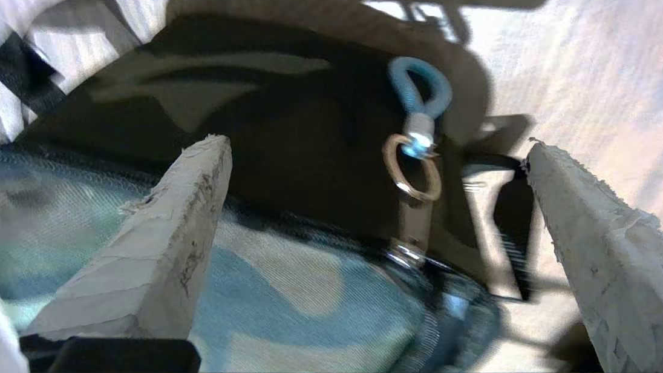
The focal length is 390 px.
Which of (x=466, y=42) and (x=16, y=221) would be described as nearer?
(x=16, y=221)

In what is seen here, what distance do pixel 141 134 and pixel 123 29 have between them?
0.18m

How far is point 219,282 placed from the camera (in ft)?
0.54

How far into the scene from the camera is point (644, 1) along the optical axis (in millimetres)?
223

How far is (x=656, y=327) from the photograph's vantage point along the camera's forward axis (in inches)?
2.61

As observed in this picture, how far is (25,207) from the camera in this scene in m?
0.15

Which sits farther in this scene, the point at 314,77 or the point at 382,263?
the point at 314,77

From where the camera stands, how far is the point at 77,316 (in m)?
0.07

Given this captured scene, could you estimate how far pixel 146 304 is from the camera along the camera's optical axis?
69 mm

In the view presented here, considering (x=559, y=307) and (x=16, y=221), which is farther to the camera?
(x=559, y=307)

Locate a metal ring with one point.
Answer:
[411, 166]

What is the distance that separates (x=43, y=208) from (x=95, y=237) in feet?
0.07

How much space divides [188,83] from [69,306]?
14.0 cm

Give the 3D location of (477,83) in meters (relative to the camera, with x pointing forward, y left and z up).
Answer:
(0.269, -0.104, 0.073)

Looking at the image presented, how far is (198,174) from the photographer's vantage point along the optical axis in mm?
100

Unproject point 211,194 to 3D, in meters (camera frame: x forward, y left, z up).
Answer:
(0.103, 0.031, -0.002)

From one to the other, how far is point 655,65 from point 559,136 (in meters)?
0.07

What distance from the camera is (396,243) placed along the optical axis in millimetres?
144
